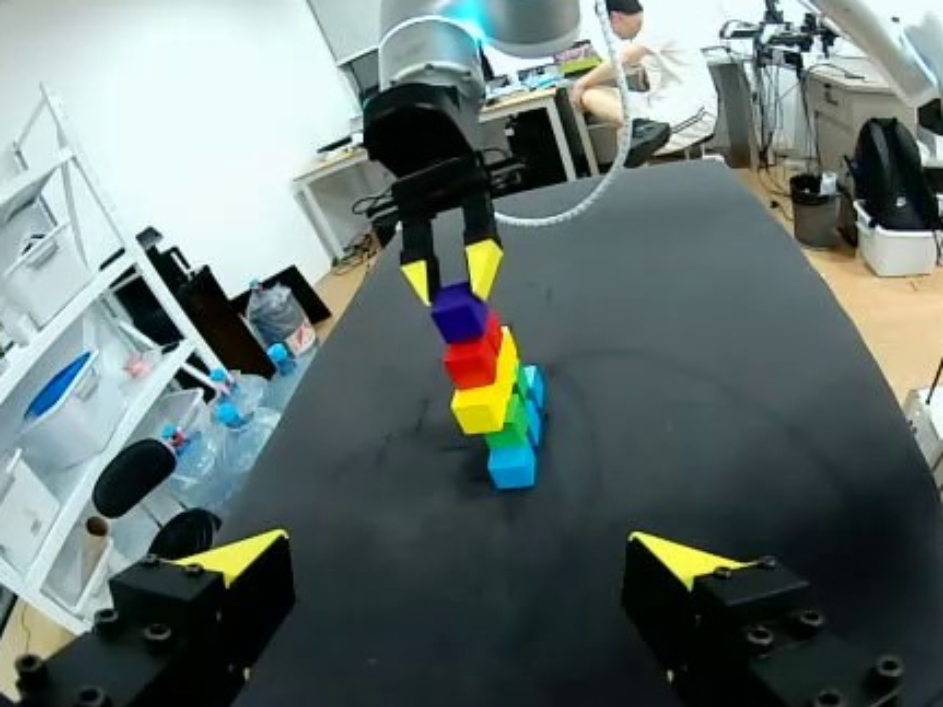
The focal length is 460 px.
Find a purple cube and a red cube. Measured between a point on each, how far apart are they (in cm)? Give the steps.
Purple cube: pixel (460, 316), depth ~ 31.6 cm
Red cube: pixel (469, 362), depth ~ 32.6 cm
Gap across the image ~ 3.2 cm
Depth gap = 32.6 - 31.6 = 1.0 cm
Straight-line distance = sqrt(gap across the image**2 + depth gap**2) = sqrt(3.2**2 + 1.0**2) = 3.4 cm
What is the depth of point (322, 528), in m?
0.405
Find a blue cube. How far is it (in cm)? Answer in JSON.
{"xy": [508, 465], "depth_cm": 35.2}
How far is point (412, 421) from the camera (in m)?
0.478
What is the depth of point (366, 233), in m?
3.402
